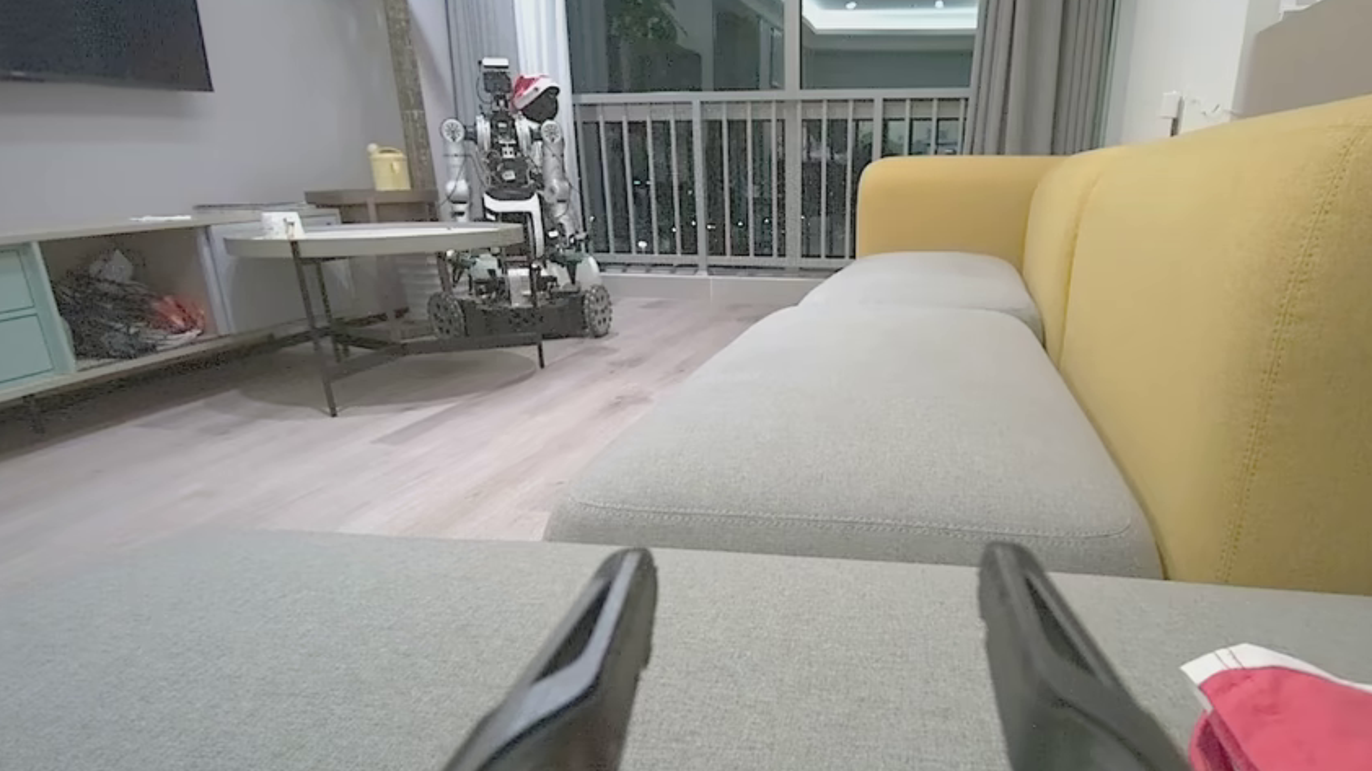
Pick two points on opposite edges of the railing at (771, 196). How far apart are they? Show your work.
Actual size ≈ 83.9 cm
Edge pixels: (770, 92), (773, 266)
Size in pixels = √((773 - 770)² + (266 - 92)²) = 174 px
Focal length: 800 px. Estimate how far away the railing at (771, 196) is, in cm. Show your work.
Distance = focal length × actual size / size in pixels = 800 × 83.9 / 174 = 385.7 cm
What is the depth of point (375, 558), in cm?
54.0
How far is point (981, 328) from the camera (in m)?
1.41
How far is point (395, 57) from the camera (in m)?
3.24
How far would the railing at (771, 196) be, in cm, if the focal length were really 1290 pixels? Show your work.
Distance = focal length × actual size / size in pixels = 1290 × 83.9 / 174 = 622.0 cm
